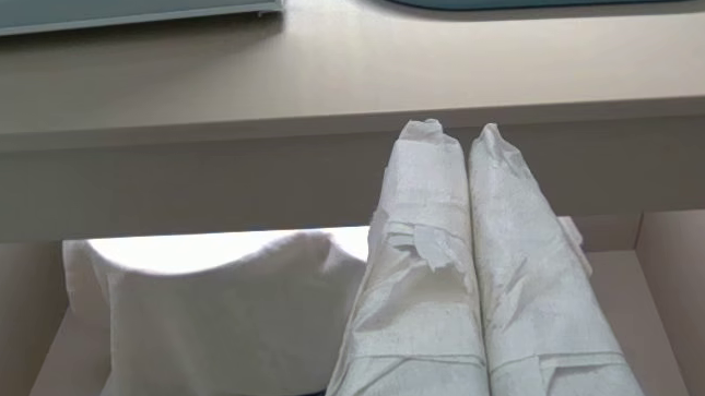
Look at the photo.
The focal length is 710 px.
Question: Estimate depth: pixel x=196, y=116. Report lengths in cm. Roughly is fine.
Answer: 46

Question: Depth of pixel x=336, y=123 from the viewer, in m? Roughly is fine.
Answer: 0.44

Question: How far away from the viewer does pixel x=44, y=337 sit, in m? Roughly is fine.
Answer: 0.95

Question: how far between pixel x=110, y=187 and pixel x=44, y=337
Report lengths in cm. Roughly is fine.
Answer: 55

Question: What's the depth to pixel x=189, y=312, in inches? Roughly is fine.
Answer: 29

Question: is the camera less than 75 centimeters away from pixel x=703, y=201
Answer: Yes

